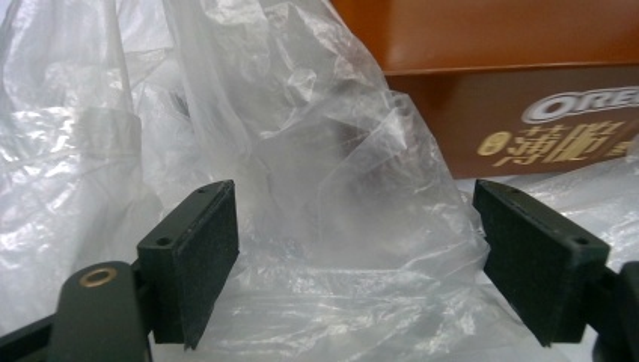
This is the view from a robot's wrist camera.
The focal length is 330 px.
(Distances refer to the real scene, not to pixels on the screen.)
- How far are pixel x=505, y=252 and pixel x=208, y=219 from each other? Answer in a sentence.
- Going straight from pixel x=505, y=252 to pixel x=208, y=219 covers 2.8 inches.
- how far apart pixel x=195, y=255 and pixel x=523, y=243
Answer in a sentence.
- The distance of pixel x=195, y=255 from pixel x=523, y=243 is about 2.8 inches.
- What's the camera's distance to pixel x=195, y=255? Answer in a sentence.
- Measured from the camera, pixel x=195, y=255 is 2.7 inches away.
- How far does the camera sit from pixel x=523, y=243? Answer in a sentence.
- The camera sees pixel x=523, y=243 at a depth of 2.8 inches.
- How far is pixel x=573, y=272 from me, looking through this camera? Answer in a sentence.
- The depth of pixel x=573, y=272 is 2.3 inches.
